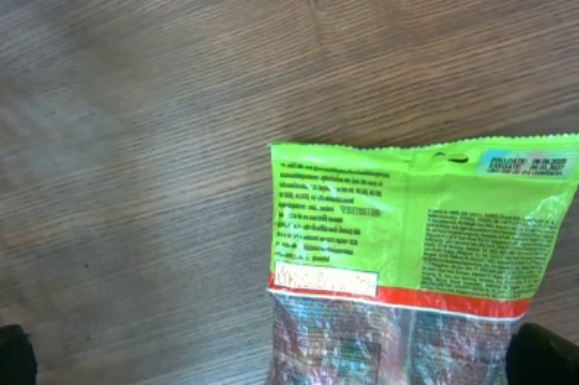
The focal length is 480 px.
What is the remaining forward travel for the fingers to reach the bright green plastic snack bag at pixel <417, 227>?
0.118 m forward.

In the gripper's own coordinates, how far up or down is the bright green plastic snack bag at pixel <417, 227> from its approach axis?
Move the gripper 0.043 m down.

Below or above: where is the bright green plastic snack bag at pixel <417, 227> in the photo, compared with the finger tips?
In the photo, the bright green plastic snack bag at pixel <417, 227> is above the finger tips.

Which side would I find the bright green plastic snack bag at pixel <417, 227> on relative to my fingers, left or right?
I'd say right.

